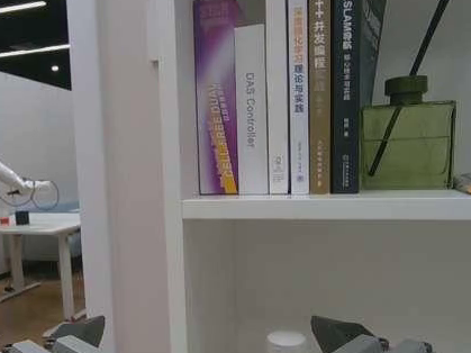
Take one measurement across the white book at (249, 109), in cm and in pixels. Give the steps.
True size: about 3.1 cm
Edges: (236, 110), (266, 109)
Apparent size = sqrt((266 - 236)^2 + (110 - 109)^2) = 30 px
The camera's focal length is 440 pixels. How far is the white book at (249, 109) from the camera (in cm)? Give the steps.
Distance = focal length * true size / apparent size = 440 * 3.1 / 30 = 45.5 cm
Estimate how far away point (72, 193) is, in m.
5.392
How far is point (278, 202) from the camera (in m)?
0.401
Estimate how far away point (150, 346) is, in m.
0.741
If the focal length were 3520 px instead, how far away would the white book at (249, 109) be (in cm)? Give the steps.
Distance = focal length * true size / apparent size = 3520 * 3.1 / 30 = 363.7 cm
